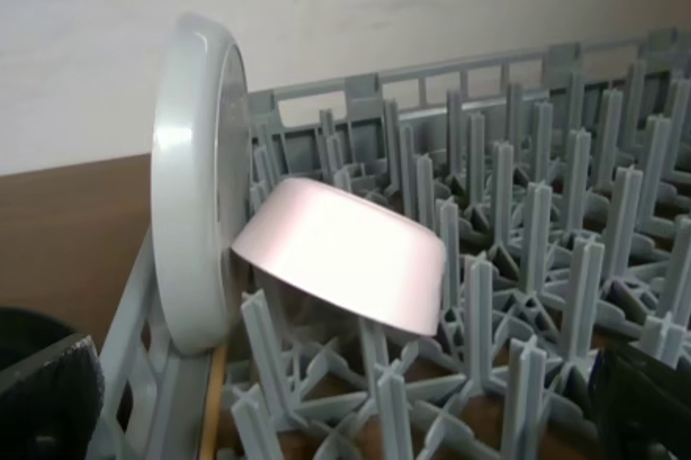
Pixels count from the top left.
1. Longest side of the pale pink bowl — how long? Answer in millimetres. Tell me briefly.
Around 100 millimeters long.
